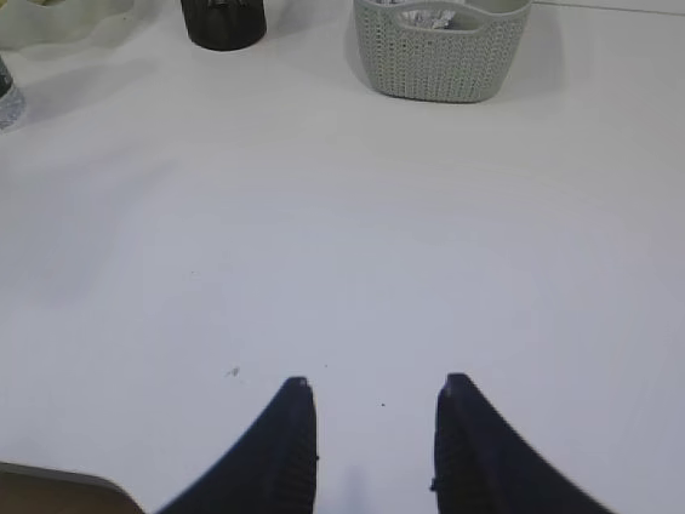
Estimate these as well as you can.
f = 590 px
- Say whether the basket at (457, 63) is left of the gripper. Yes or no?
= No
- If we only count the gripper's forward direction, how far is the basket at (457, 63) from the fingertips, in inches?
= 16.8
